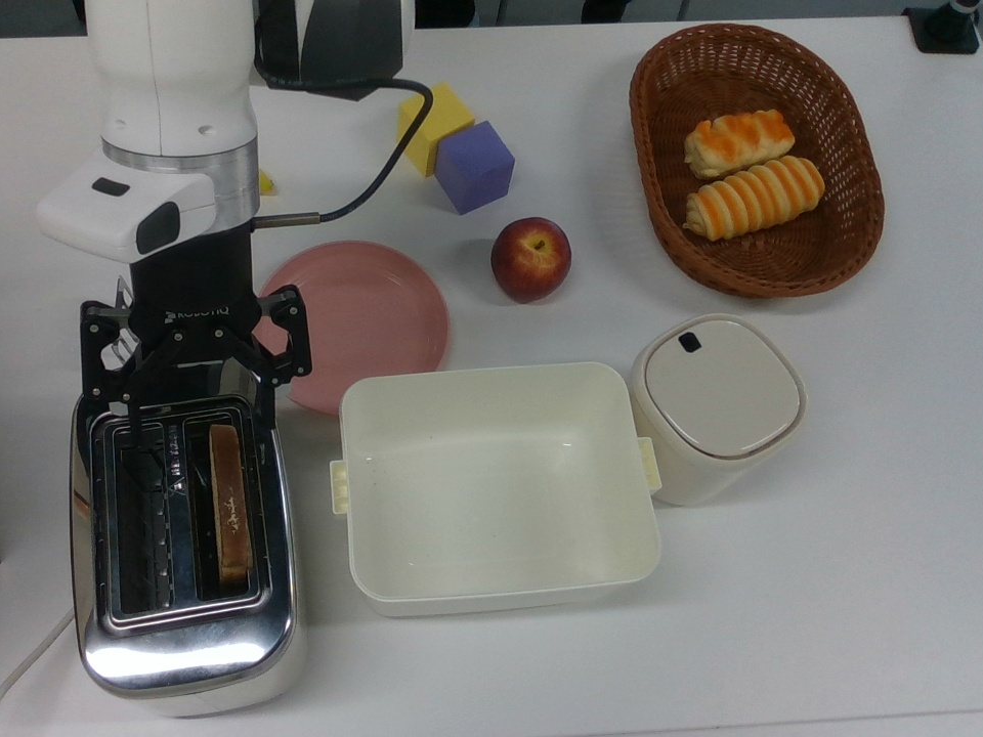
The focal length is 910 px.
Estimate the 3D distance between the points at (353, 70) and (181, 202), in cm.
13.6
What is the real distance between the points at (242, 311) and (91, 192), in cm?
13.2
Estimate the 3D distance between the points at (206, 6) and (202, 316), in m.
0.197
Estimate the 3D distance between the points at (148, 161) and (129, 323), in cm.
12.4
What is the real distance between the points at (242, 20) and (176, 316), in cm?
19.0
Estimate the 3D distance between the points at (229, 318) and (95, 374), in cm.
9.3
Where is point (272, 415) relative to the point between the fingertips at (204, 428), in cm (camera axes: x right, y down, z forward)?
4.9, -1.0, -0.5
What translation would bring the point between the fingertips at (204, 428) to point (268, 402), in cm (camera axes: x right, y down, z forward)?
4.7, -1.8, -1.0
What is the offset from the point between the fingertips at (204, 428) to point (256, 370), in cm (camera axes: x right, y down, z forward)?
4.2, -4.1, -3.5
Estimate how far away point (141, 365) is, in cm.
58.5
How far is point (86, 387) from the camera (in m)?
0.590
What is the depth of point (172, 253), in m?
0.529
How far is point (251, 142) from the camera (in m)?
0.517
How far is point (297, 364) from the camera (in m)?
0.620
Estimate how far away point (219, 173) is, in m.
0.505
